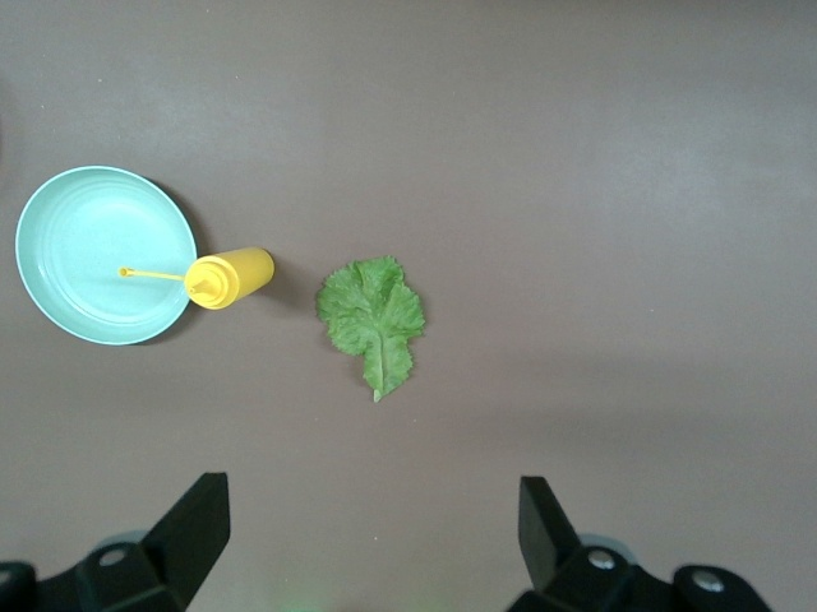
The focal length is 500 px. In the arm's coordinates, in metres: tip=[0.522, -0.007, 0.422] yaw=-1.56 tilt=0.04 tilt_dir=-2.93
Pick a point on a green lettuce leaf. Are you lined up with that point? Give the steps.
Green lettuce leaf: at (370, 311)
Spot straight below the gripper: (396, 306)
Error right in the picture ≈ -0.029 m
Error up in the picture ≈ -0.007 m
Picture right, in the arm's axes = (cos(yaw), sin(yaw)) = (cos(-1.56), sin(-1.56)) = (0.011, -1.000)
Picture up, in the arm's axes = (-sin(yaw), cos(yaw)) = (1.000, 0.011)
Move = error right · picture right + error up · picture up = -0.029 · (0.011, -1.000) + (-0.007) · (1.000, 0.011) = (-0.007, 0.029) m
New position = tip + move = (0.522, -0.007) + (-0.007, 0.029) = (0.515, 0.022) m
Distance to move = √((-0.007)² + 0.029²) = 0.030 m
Lined up (within 0.02 m)? 0.030 ≥ 0.02, so no
